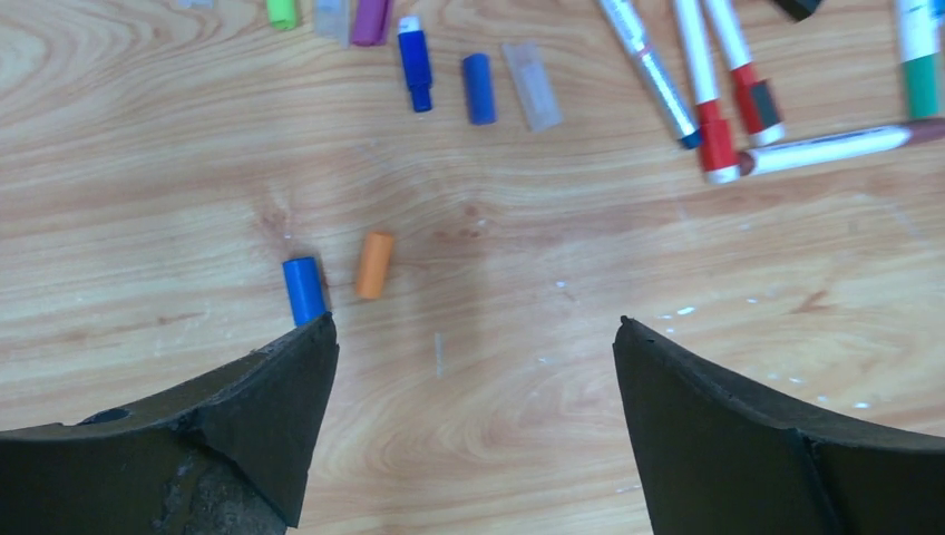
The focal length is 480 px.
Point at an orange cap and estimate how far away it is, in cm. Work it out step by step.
Position in the image: (379, 242)
Edge pixels: (366, 298), (381, 232)
Apparent size = sqrt((381 - 366)^2 + (298 - 232)^2) = 68 px
Real size: about 3.2 cm
Distance = focal length * real size / apparent size = 480 * 3.2 / 68 = 22.6 cm
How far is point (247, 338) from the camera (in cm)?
22.9
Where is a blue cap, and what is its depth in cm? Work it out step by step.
Position in the image: (477, 75)
Edge pixels: (474, 54), (483, 124)
Apparent size = sqrt((483 - 474)^2 + (124 - 54)^2) = 71 px
Real size: about 3.1 cm
Distance = focal length * real size / apparent size = 480 * 3.1 / 71 = 21.0 cm
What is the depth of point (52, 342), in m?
0.219
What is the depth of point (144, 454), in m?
0.062
